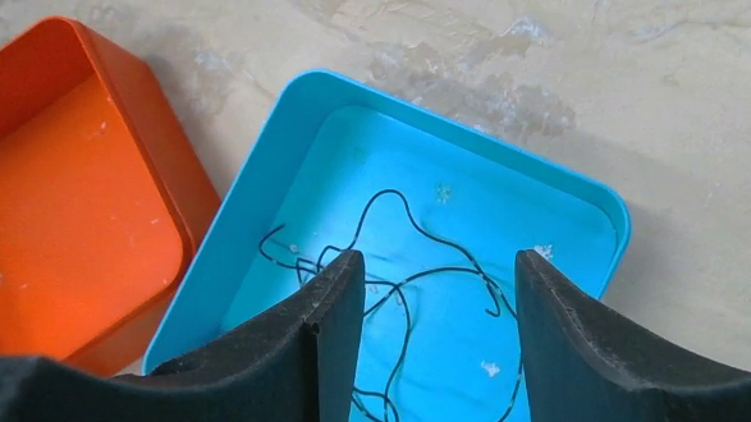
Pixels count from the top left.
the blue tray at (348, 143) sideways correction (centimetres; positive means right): -5
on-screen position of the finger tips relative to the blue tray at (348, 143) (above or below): below
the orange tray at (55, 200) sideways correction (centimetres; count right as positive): -25
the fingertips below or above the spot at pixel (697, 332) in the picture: above
